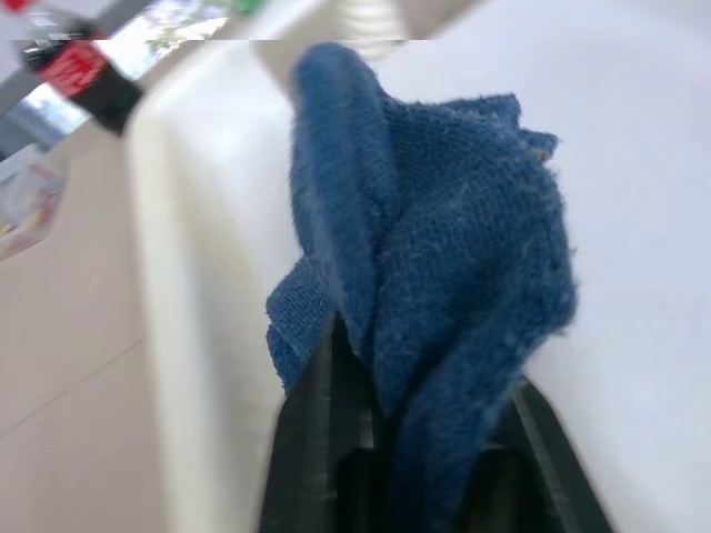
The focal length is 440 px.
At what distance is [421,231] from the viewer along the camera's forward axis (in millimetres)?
69

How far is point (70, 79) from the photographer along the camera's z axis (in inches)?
14.49

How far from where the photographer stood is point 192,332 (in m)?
0.144

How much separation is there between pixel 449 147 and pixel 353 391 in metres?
0.044

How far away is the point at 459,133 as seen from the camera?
0.247 ft

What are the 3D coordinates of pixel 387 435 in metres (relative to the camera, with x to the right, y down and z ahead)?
(0.005, 0.024, 0.062)

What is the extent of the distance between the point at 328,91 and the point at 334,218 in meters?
0.026

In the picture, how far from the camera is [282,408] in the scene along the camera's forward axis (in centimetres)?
6.3

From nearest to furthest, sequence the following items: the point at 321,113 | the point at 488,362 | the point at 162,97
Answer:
the point at 488,362 < the point at 321,113 < the point at 162,97

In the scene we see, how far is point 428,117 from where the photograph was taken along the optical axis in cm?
8.1

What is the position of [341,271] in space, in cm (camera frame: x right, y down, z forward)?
(-0.1, 0.1, 7.0)

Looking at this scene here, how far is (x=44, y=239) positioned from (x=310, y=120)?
45.8 centimetres

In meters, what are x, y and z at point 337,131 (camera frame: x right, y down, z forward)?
(-0.002, -0.025, 0.080)

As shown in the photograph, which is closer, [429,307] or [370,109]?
[429,307]

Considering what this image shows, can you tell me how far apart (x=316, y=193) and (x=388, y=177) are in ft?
0.044

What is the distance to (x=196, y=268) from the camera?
0.551ft

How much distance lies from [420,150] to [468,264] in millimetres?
26

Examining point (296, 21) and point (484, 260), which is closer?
point (484, 260)

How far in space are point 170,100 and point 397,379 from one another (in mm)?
208

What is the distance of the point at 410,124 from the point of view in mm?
83

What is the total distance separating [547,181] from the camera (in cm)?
6.4

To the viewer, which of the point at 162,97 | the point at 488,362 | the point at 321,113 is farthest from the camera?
the point at 162,97

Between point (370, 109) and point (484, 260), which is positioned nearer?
point (484, 260)
